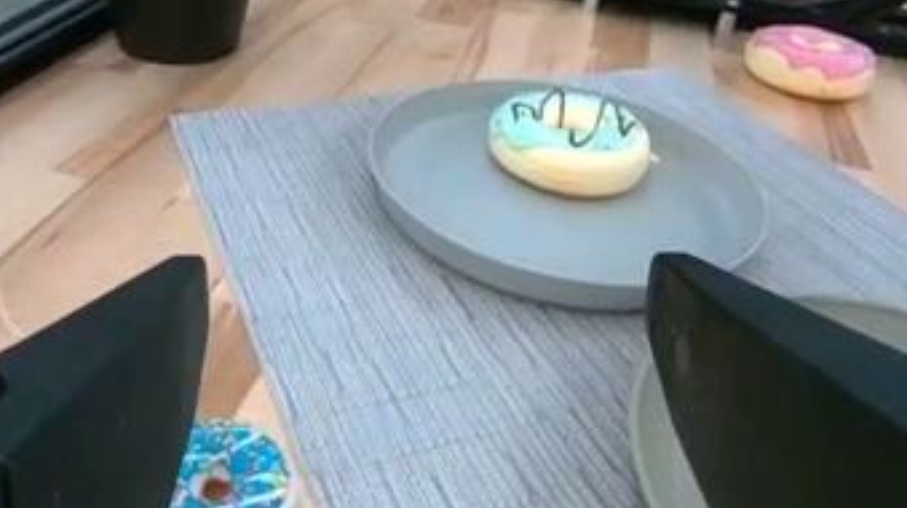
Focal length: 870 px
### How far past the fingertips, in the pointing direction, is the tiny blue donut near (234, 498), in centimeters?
10.8 cm.

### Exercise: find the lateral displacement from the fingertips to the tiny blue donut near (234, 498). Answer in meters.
0.047 m left.

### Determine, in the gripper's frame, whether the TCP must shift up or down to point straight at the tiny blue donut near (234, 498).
Down.

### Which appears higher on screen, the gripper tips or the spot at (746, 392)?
The gripper tips.

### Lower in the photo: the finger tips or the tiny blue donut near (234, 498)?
The tiny blue donut near (234, 498).

